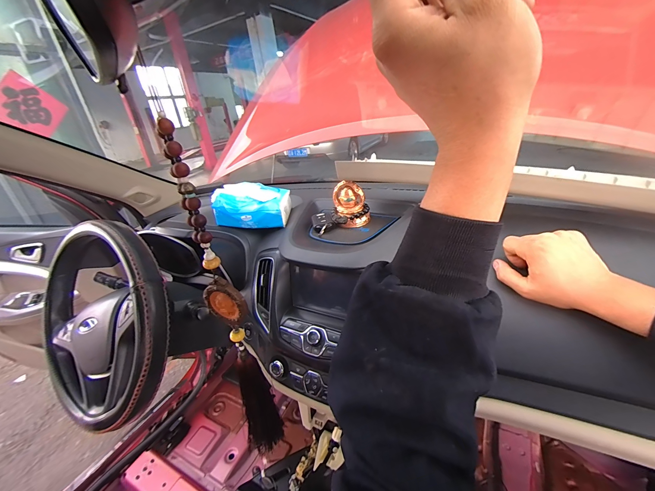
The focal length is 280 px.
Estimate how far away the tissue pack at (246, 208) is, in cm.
63.0
